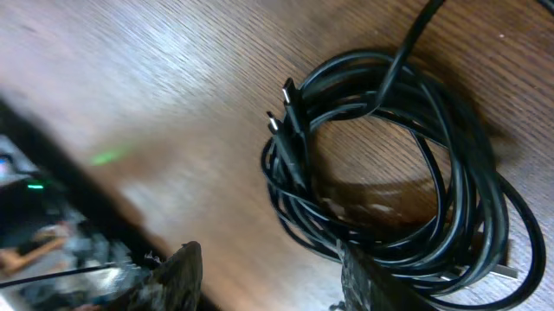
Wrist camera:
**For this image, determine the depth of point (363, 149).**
About 14.0 cm.

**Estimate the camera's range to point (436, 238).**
About 12.8 cm.

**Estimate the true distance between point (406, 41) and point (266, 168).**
About 9.7 cm.

